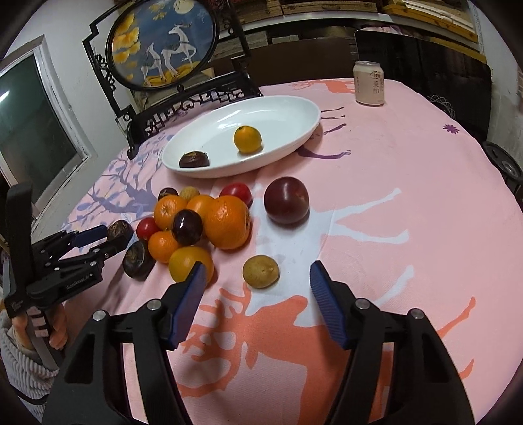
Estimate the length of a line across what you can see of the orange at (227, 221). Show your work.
Actual size ~ 4.5 cm
Edge pixels: (227, 195), (227, 249)
Size in the image = 249 - 195 = 54 px
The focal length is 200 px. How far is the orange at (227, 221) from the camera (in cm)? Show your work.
Depth = focal length * actual size / size in the image = 200 * 4.5 / 54 = 16.7 cm
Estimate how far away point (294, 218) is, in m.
0.16
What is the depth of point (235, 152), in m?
0.28
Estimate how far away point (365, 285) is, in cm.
12.2
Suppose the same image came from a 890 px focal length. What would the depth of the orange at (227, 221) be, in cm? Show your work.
Depth = focal length * actual size / size in the image = 890 * 4.5 / 54 = 74.2 cm
